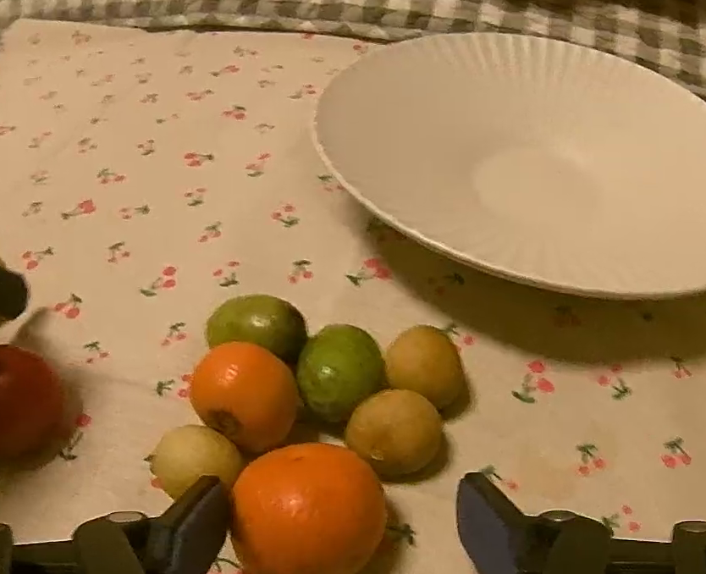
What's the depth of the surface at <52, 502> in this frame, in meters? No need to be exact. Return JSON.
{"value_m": 0.18}

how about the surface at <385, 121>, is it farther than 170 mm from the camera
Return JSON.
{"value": true}

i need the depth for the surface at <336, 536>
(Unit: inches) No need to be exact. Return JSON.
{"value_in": 6}

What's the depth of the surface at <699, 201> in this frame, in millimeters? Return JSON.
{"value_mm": 260}

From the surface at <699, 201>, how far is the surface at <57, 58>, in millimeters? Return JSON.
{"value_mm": 456}

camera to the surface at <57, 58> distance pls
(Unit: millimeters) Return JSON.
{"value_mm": 440}

